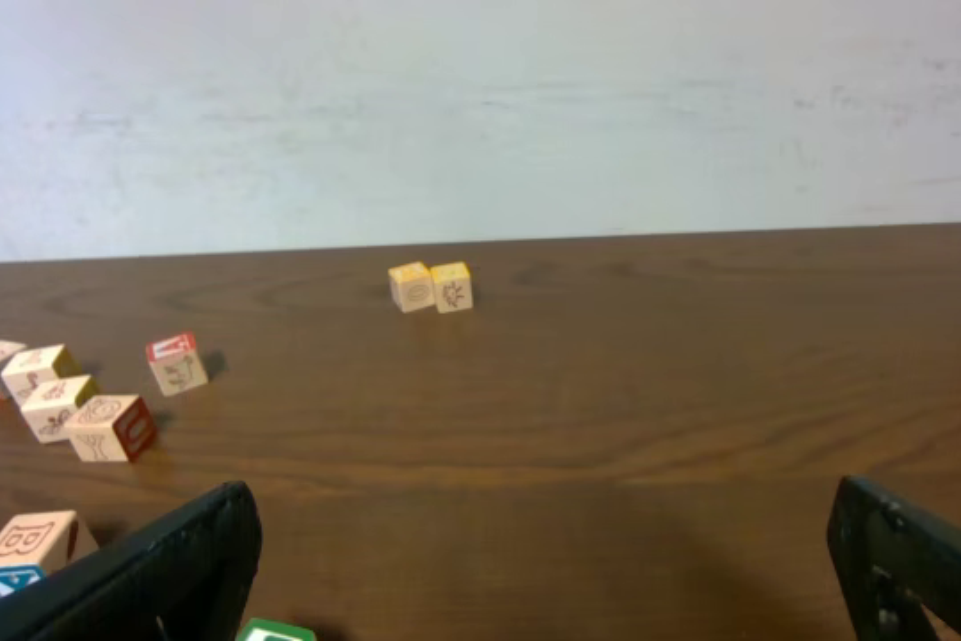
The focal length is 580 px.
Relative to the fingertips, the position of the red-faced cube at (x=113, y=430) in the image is higher.
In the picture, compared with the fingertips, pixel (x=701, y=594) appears lower.
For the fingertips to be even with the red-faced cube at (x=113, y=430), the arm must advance 20.6 centimeters.
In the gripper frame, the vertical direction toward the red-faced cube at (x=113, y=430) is down.
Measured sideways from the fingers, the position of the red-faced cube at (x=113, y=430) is 24.9 centimeters to the left.
